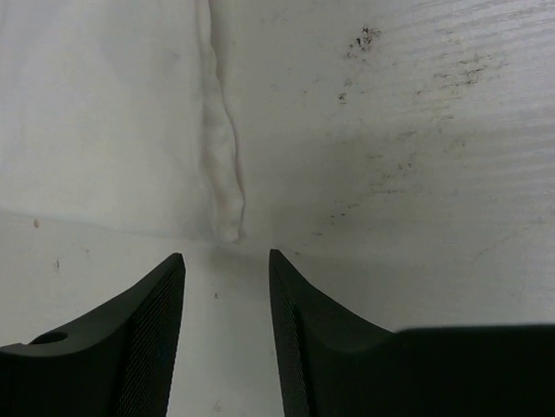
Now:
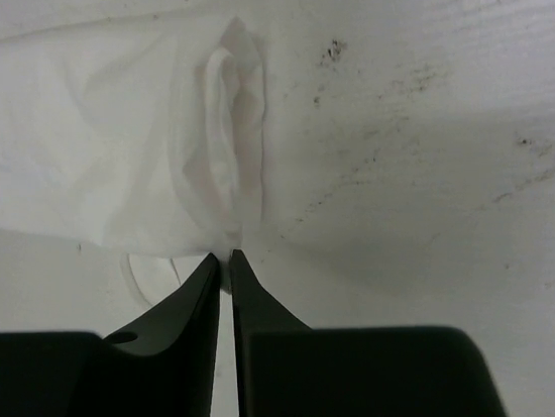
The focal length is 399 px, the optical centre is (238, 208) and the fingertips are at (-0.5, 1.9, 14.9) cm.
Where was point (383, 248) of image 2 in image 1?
[419, 267]
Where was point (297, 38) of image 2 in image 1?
[319, 26]
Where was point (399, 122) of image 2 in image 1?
[441, 122]
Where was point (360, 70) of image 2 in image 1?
[395, 62]
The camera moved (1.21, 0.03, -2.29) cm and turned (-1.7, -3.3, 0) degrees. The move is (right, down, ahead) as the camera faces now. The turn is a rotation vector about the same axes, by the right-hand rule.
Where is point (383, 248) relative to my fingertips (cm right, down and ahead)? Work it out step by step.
Same point in image 1: (419, 267)
Lens distortion: small
With the camera's turn undone = (419, 267) rotated by (1.7, 3.3, 0) degrees = (447, 256)
Disparity in x = 447 - 383 = 64 px
Pixels from centre = 447 - 238 = 209 px
Depth = (focal length · move right - pixels from centre · move ahead) / disparity = (399 · 1.21 - 209 · (-2.29)) / 64 = (482.79 - (-478.61)) / 64 = 961.4 / 64 = 15.0 cm
Right of the camera = (x - centre x) · depth / focal length = (383 - 238) · 15.0 / 399 = 5.5 cm
Down from the camera = (y - centre y) · depth / focal length = (248 - 208) · 15.0 / 399 = 1.5 cm
Offset = (right, down, depth) - fingertips = (5.5, 1.5, 15.0) - (-0.5, 1.9, 14.9) = (6.0, -0.4, 0.1) cm
Would closing now pinch that exact spot? no
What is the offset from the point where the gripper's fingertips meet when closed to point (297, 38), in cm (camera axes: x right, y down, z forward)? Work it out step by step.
Same point in image 1: (319, 26)
Lens distortion: small
With the camera's turn undone = (319, 26) rotated by (1.7, 3.3, 0) degrees = (345, 9)
Disparity in x = 345 - 297 = 48 px
Pixels from centre = 345 - 238 = 107 px
Depth = (focal length · move right - pixels from centre · move ahead) / disparity = (399 · 1.21 - 107 · (-2.29)) / 48 = (482.79 - (-245.03)) / 48 = 727.82 / 48 = 15.2 cm
Right of the camera = (x - centre x) · depth / focal length = (297 - 238) · 15.2 / 399 = 2.2 cm
Down from the camera = (y - centre y) · depth / focal length = (38 - 208) · 15.2 / 399 = -6.5 cm
Offset = (right, down, depth) - fingertips = (2.2, -6.5, 15.2) - (-0.5, 1.9, 14.9) = (2.7, -8.4, 0.3) cm
Would closing now pinch that exact spot? no
